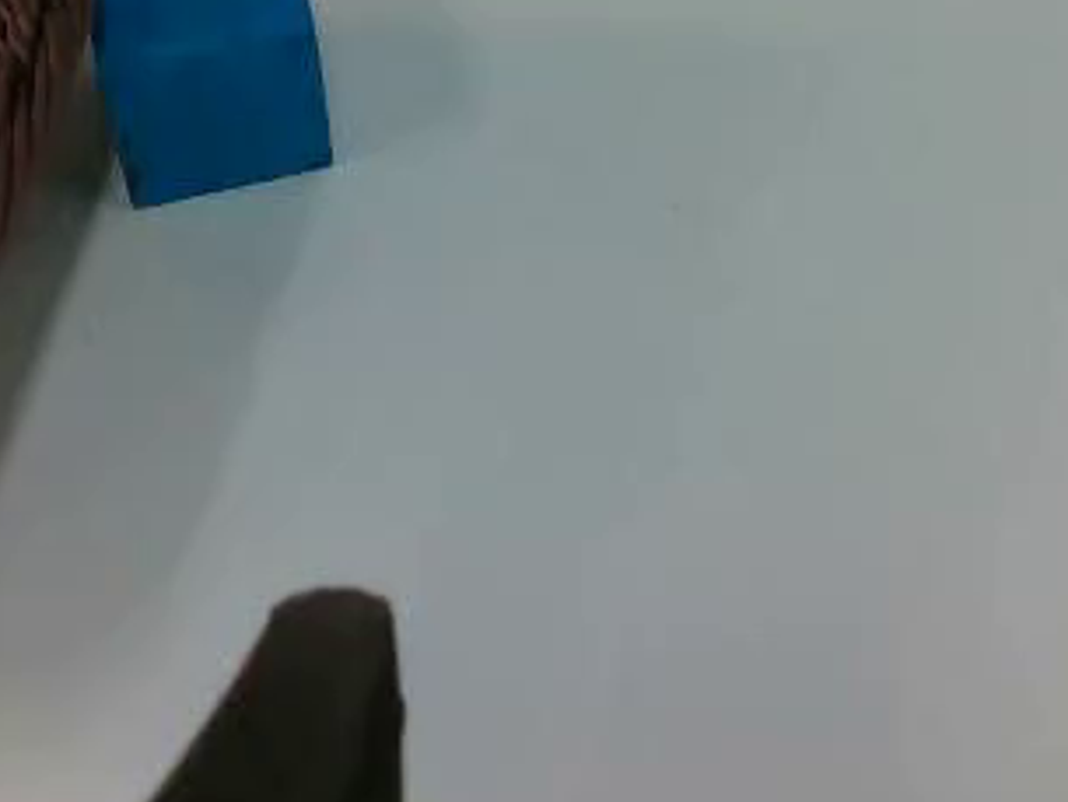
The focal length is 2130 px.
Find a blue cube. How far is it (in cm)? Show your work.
Pixel: (208, 43)
Edge pixels: (98, 67), (314, 24)
Size in pixels = √((314 - 98)² + (67 - 24)²) = 220 px
Actual size ≈ 4.8 cm
Depth = focal length · actual size / size in pixels = 2130 · 4.8 / 220 = 46.5 cm
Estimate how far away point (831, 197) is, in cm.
49.6
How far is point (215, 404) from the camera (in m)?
0.465
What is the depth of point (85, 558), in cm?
44.2
